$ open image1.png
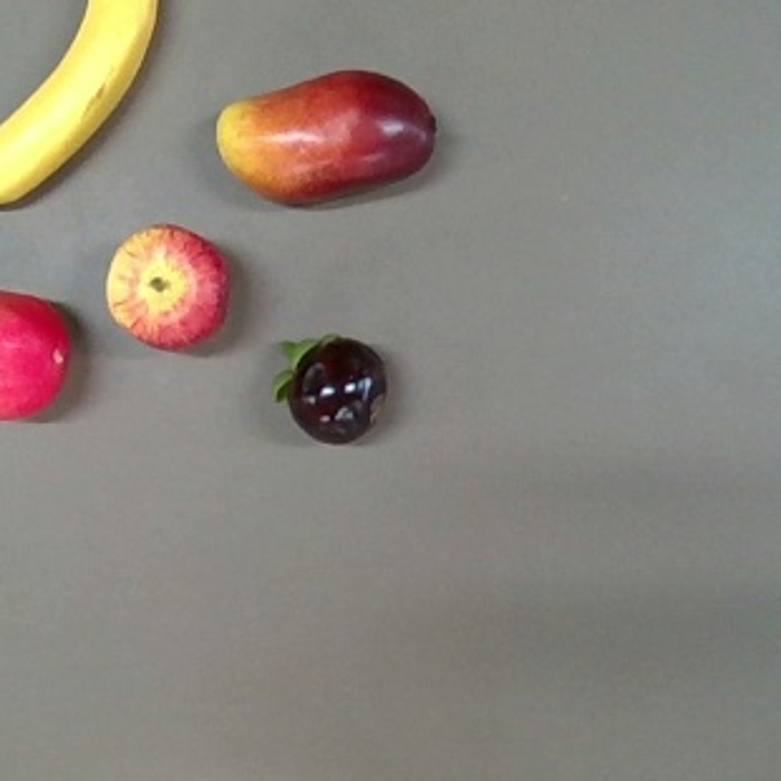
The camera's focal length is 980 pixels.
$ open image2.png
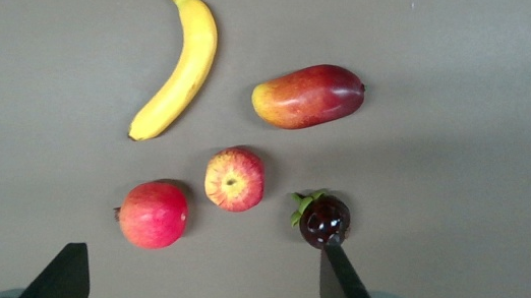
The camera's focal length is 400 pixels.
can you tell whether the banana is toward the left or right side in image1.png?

left

